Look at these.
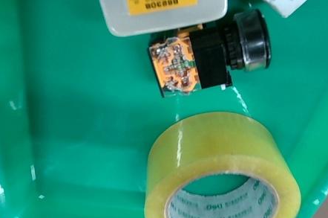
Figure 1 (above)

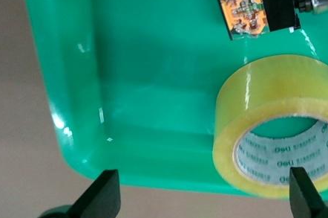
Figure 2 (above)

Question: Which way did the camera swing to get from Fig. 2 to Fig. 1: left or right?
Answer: Right.

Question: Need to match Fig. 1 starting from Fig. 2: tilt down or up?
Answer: Up.

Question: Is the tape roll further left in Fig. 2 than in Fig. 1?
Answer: No.

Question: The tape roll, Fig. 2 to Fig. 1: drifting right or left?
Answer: Left.

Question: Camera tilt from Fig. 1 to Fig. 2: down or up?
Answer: Down.

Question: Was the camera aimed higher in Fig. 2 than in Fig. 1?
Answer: No.

